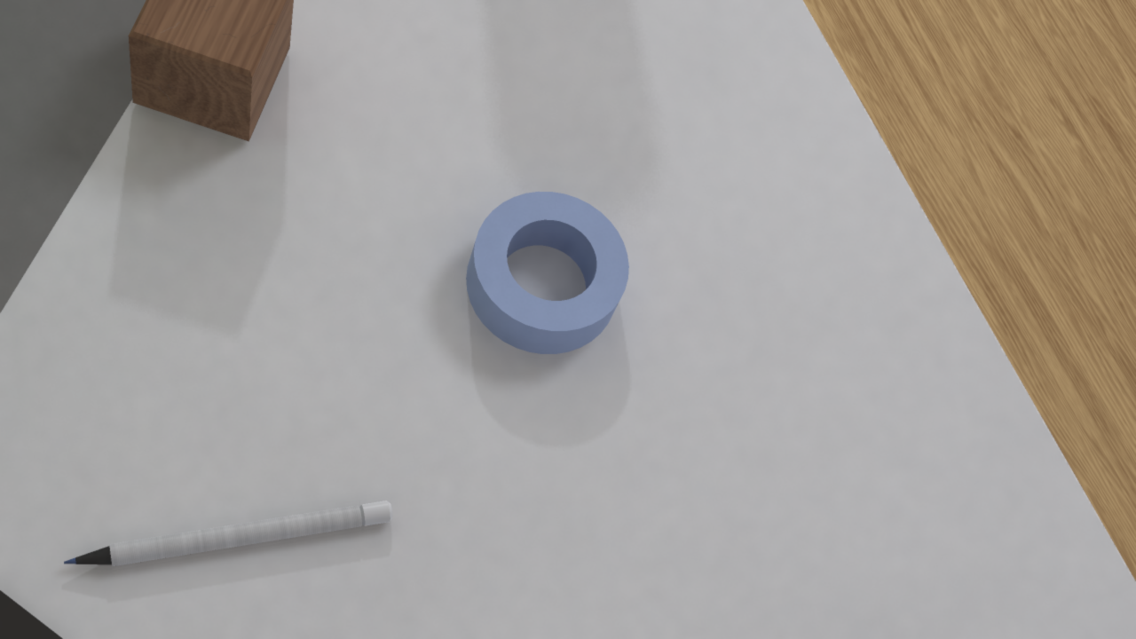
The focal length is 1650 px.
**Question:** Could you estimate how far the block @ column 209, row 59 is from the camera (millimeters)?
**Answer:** 555

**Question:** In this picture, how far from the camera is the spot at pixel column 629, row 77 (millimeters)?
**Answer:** 639

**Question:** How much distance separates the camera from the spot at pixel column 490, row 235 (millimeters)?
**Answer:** 574

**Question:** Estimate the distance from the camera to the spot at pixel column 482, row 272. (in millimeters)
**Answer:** 568

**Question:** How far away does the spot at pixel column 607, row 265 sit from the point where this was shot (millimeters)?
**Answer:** 578

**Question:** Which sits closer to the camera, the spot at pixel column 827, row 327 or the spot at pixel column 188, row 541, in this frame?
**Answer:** spot at pixel column 188, row 541

